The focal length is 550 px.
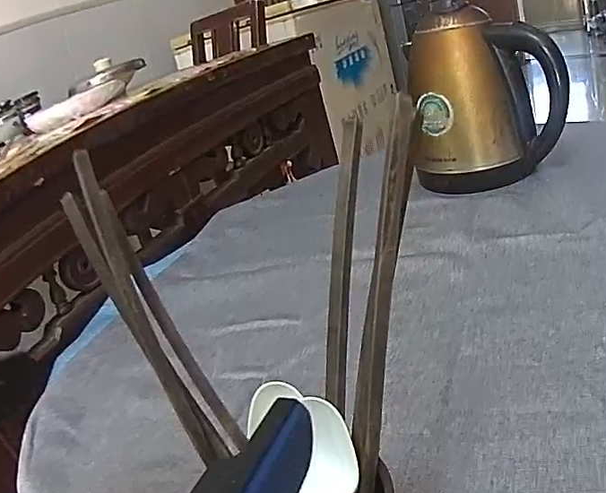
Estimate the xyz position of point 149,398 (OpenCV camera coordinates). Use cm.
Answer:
(-14.0, 12.7, 45.6)

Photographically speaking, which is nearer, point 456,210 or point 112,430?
point 112,430

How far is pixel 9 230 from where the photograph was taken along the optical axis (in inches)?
21.36

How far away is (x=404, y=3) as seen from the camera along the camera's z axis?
116.48 inches

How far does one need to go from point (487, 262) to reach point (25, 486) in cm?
45.7

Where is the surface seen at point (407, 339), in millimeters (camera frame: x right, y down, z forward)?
(80, 72, 417)

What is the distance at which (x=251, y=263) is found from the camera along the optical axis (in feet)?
2.081

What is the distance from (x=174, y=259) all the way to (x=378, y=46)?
2260 mm

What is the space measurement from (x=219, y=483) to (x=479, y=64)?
58.2 centimetres

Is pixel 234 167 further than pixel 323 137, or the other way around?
pixel 323 137

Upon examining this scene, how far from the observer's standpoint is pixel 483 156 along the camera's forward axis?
605 mm

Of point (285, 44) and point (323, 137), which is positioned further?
point (323, 137)

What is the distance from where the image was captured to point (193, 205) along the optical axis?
0.819 m

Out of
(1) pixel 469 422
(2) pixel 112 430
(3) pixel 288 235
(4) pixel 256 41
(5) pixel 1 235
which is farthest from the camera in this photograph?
(4) pixel 256 41

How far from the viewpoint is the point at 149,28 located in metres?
2.097

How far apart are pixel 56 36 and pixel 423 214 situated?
1.628 meters

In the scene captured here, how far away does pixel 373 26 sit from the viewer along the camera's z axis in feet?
8.538

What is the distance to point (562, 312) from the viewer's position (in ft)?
1.246

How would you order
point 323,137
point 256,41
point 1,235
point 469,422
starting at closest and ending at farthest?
point 469,422 < point 1,235 < point 323,137 < point 256,41

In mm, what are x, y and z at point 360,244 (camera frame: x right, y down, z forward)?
(62, -2, 591)

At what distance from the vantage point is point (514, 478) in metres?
0.269

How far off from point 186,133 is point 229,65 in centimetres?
16.1

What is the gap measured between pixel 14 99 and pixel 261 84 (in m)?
1.049
